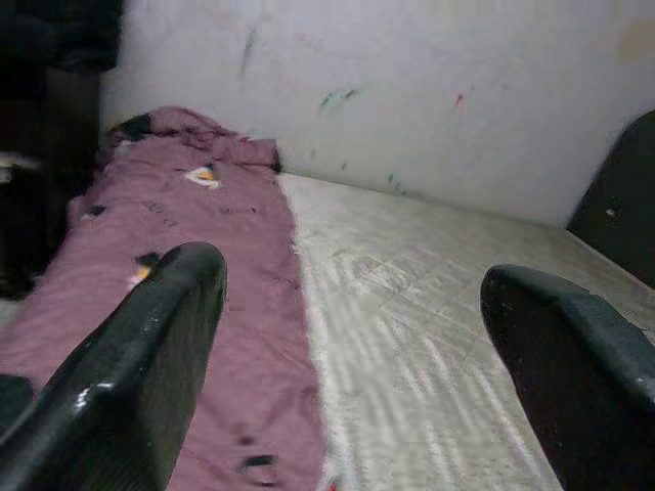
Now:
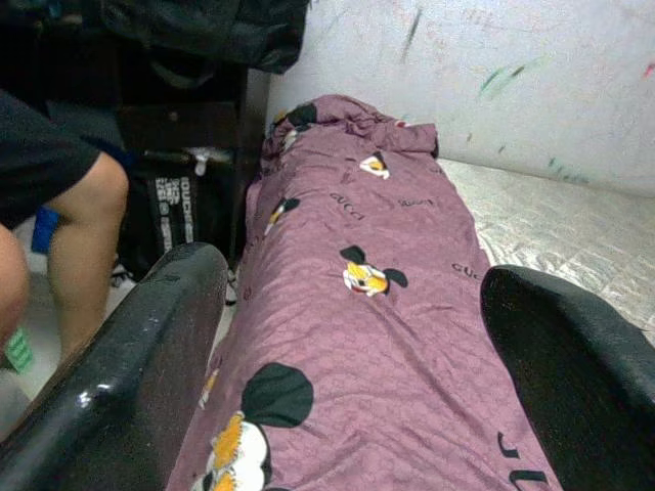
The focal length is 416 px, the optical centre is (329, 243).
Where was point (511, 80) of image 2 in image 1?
[346, 101]
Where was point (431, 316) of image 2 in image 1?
hidden
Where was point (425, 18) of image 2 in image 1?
[259, 38]
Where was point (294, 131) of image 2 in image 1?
[126, 141]
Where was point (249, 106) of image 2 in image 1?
[54, 110]
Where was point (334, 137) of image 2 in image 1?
[168, 148]
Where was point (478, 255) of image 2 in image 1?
[287, 259]
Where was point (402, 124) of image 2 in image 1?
[245, 138]
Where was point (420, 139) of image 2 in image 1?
[259, 153]
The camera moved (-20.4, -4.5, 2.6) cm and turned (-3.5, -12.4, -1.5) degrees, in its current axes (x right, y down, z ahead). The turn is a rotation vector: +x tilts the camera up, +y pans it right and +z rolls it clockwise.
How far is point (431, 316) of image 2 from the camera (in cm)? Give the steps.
Same point in image 1: hidden, so can't triangulate
Depth: about 66.7 cm
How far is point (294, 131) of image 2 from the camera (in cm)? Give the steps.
Same point in image 1: (126, 141)
Lens distortion: small
Corrected for the turn = (126, 141) rotated by (3.5, 12.4, 1.5) degrees = (229, 119)
Shift in x = 229 - 294 = -65 px
Pixels from centre = 229 - 329 = -100 px
Depth = (focal length * move right - pixels from centre * move ahead) / shift = (416 * (-20.4) - (-100) * 2.6) / (-65) = (-8486.4 - (-260)) / (-65) = -8226.4 / (-65) = 126.6 cm
